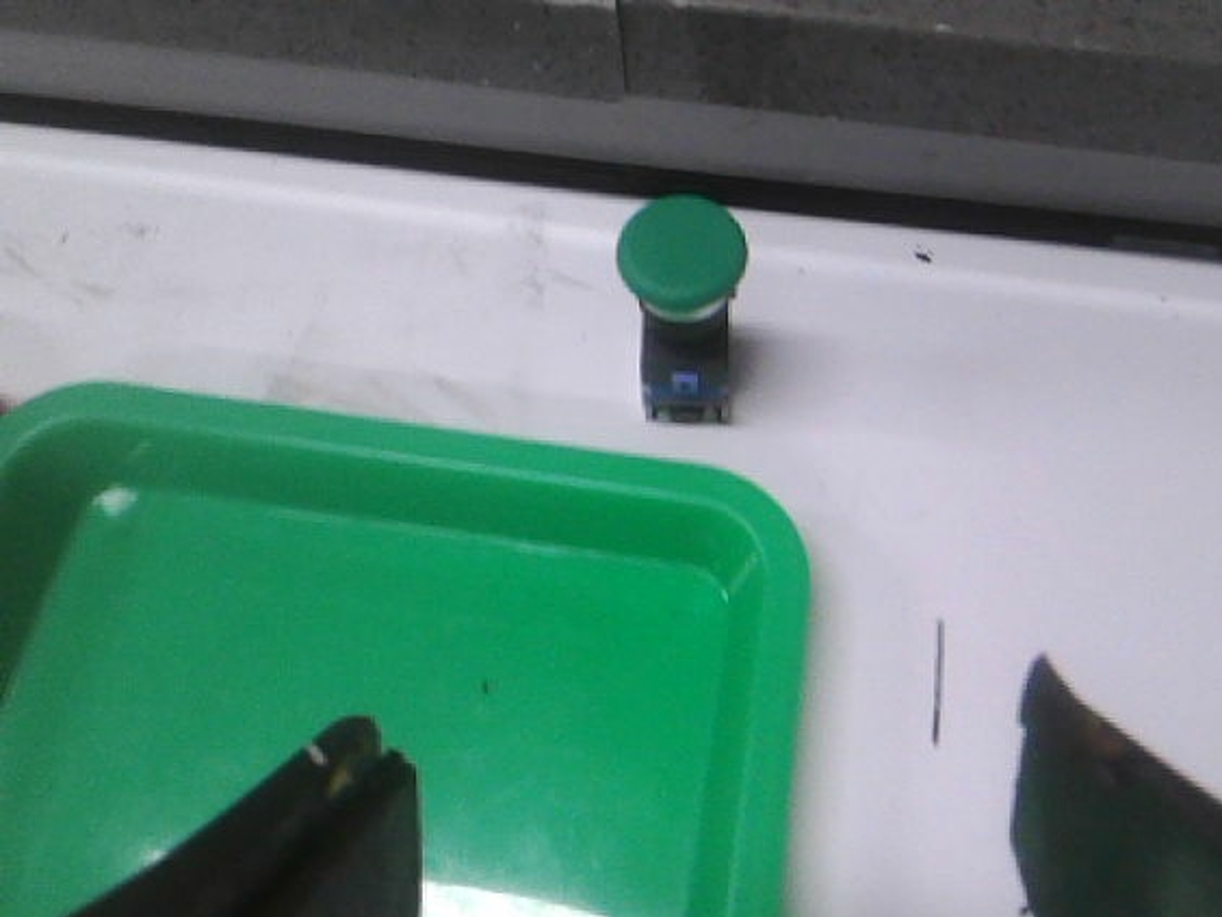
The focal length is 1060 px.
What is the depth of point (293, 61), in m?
0.361
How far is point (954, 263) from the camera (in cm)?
39.4
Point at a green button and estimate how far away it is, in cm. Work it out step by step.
Location: (681, 250)
Endpoints: (628, 286), (736, 221)
Apparent size = √((736 − 628)² + (286 − 221)²) = 126 px
Actual size ≈ 3.7 cm
Depth = focal length × actual size / apparent size = 1060 × 3.7 / 126 = 31.1 cm
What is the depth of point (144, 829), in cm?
31.2
